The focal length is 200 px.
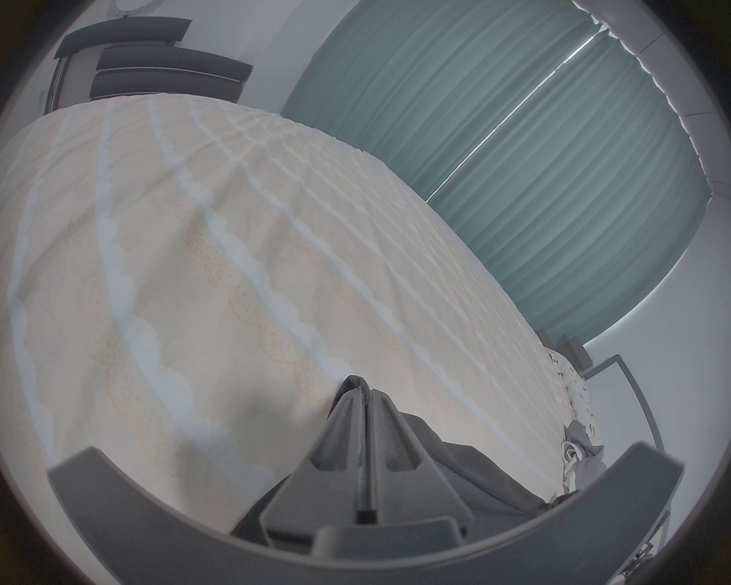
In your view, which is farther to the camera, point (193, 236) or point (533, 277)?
point (533, 277)

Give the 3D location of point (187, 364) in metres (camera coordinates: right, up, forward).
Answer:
(-0.083, -0.034, 0.071)

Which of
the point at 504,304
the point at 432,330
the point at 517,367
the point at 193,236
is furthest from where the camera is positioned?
the point at 504,304

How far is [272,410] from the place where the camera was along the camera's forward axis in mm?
85

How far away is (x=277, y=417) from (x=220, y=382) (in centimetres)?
3.3

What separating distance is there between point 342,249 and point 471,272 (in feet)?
1.708

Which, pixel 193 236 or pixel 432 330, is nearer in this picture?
pixel 193 236

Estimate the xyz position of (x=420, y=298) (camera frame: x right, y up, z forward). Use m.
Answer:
(0.073, -0.008, 0.250)

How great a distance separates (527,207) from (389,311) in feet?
4.524

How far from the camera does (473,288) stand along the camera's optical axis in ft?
1.547

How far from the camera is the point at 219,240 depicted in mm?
119

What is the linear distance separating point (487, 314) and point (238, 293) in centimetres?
49.4

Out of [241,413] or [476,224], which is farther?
[476,224]

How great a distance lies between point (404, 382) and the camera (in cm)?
14.9

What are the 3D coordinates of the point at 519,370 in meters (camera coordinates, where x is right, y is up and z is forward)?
(0.356, -0.177, 0.365)

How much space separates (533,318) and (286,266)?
69.97 inches

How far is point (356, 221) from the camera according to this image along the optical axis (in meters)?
0.271

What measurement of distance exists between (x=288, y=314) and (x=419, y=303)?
166mm

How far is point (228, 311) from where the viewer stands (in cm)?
9.9

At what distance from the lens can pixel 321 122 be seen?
4.286 ft

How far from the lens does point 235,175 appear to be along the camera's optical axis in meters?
0.168

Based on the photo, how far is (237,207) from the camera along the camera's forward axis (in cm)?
14.7

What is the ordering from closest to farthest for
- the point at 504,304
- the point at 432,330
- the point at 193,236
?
the point at 193,236 → the point at 432,330 → the point at 504,304
